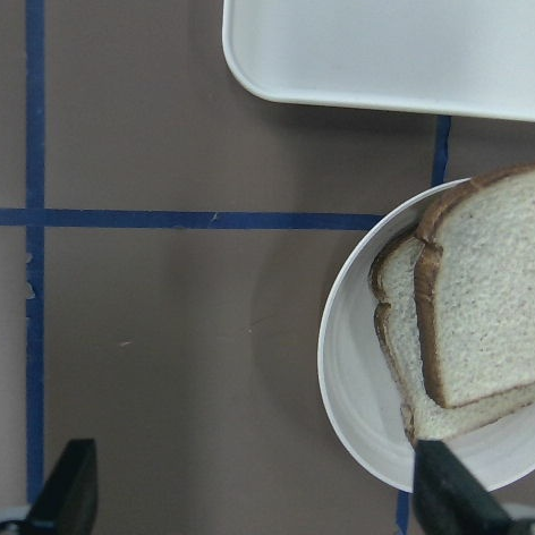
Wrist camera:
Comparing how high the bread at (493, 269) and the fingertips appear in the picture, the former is higher.
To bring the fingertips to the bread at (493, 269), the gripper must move 13.1 centimeters right, 4.4 centimeters up and 10.9 centimeters forward.
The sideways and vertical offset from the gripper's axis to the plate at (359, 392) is 7.3 centimeters right and 3.1 centimeters down.
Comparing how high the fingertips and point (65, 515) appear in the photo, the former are higher.
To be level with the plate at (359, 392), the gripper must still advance 13.8 centimeters.
